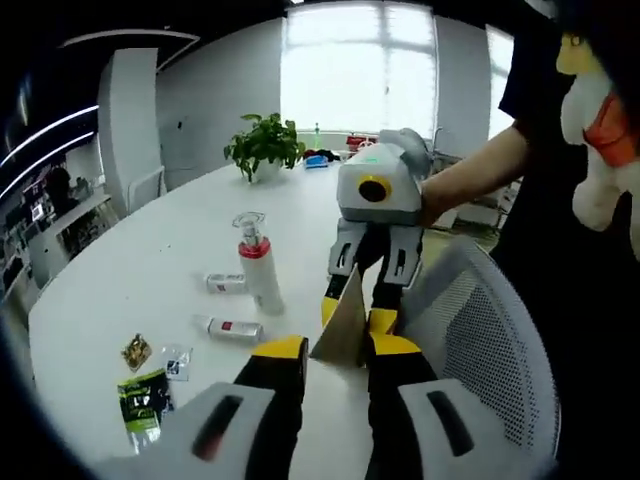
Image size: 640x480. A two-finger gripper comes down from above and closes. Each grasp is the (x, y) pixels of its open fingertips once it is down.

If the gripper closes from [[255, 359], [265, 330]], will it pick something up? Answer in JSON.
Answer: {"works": false, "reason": "off_balance"}

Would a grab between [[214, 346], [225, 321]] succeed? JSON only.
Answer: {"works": true}

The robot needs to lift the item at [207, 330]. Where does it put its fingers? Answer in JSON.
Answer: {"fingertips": [[217, 349], [228, 319]]}

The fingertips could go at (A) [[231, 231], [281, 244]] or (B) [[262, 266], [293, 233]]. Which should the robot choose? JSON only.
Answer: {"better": "A", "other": "misses"}

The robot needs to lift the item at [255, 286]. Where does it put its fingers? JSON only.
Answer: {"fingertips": [[229, 244], [275, 234]]}

